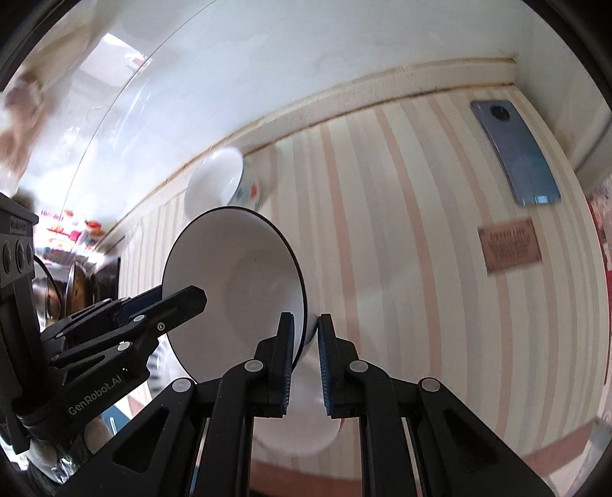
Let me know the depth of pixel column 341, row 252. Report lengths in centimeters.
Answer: 24.9 cm
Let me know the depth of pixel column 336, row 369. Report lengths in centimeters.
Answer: 7.5 cm
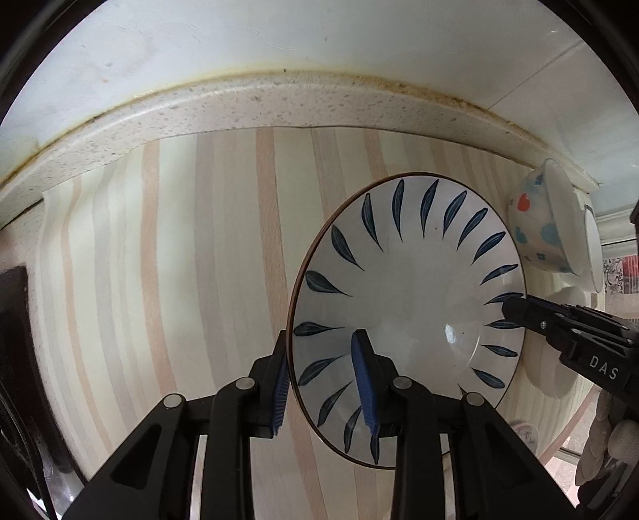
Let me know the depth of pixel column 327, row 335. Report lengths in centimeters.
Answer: 12.2 cm
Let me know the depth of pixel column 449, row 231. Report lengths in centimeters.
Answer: 14.4 cm
